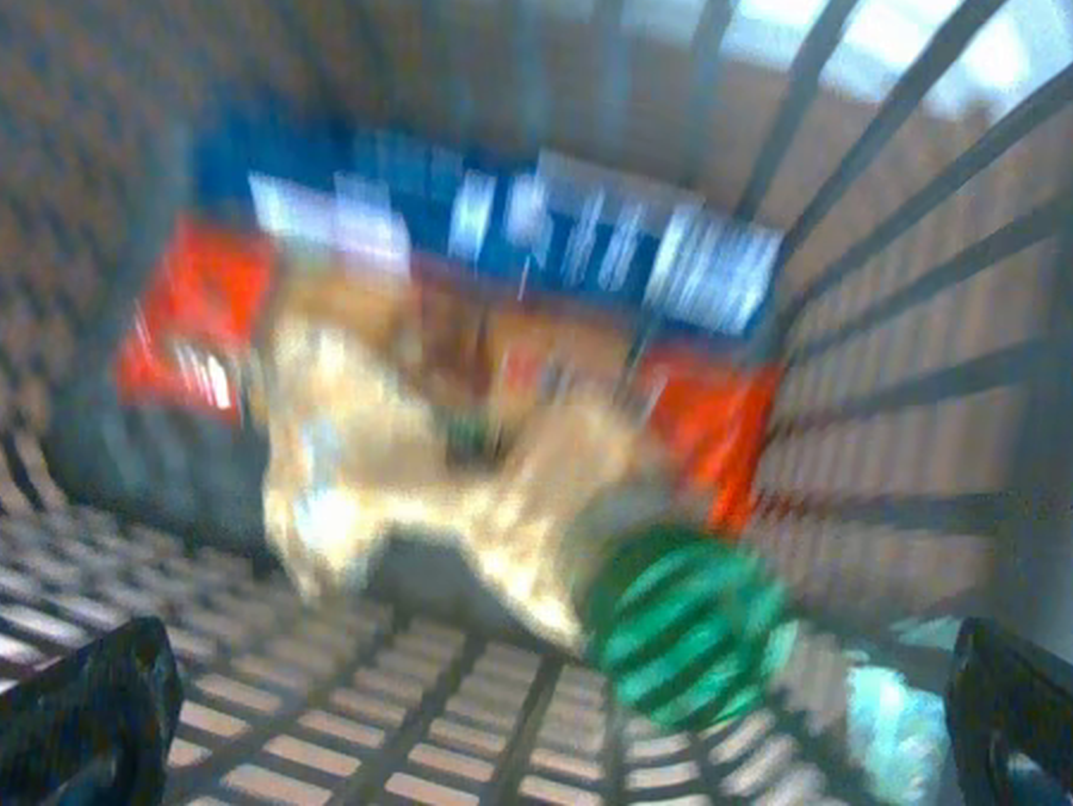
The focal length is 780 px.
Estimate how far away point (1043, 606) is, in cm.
15.4
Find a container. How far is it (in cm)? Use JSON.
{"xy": [921, 103], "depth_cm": 23.5}
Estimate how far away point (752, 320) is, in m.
0.329
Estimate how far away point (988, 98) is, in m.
0.209
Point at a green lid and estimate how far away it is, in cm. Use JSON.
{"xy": [687, 625], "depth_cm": 26.6}
